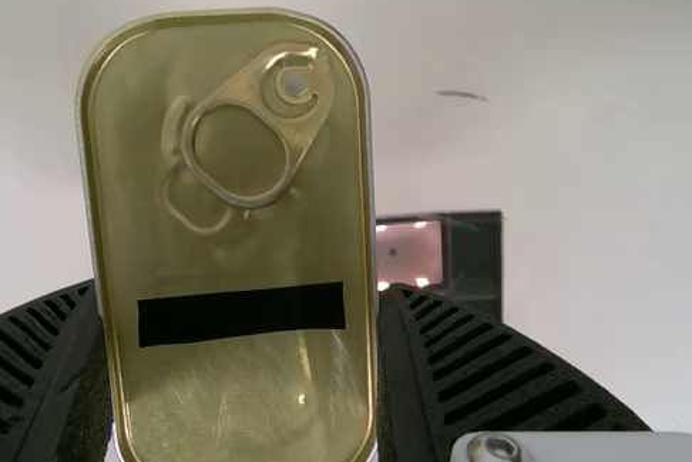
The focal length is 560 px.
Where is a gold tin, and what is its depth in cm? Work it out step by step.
Pixel: (232, 248)
Edge pixels: (92, 268), (374, 249)
Apparent size = √((374 - 92)² + (268 - 249)²) = 283 px
Actual size ≈ 5.7 cm
Distance = focal length · actual size / apparent size = 560 · 5.7 / 283 = 11.3 cm
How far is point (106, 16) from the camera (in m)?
0.25
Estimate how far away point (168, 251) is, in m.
0.11
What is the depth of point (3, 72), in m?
0.24
